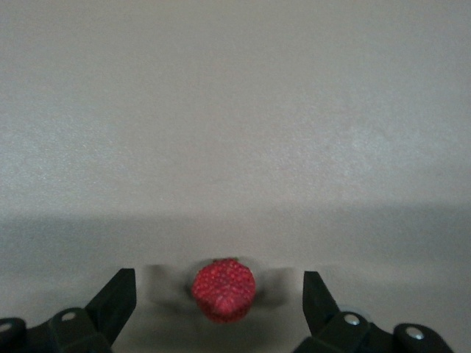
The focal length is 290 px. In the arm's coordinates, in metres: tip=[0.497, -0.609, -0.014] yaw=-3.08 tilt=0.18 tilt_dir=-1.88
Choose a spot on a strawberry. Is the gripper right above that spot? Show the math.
Strawberry: at (223, 289)
Where the gripper would land: (219, 287)
Gap right in the picture: about 0.002 m
Gap up in the picture: about 0.008 m
Picture right, in the arm's axes = (cos(yaw), sin(yaw)) = (cos(-3.08), sin(-3.08)) = (-0.998, -0.062)
Picture up, in the arm's axes = (-sin(yaw), cos(yaw)) = (0.062, -0.998)
Move = gap right * picture right + gap up * picture up = 0.002 * (-0.998, -0.062) + 0.008 * (0.062, -0.998) = (-0.002, -0.008) m
Target = tip + move = (0.497, -0.609) + (-0.002, -0.008) = (0.495, -0.617) m
Length of the move = sqrt((-0.002)^2 + (-0.008)^2) = 0.008 m
Lined up (within 0.02 m)? 0.008 < 0.02, so yes
